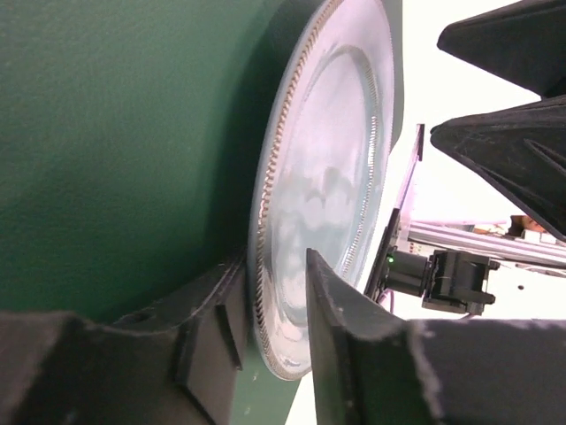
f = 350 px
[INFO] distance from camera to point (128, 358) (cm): 4.6
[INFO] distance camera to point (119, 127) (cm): 8.1
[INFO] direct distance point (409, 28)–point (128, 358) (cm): 40.7
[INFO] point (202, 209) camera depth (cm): 11.6
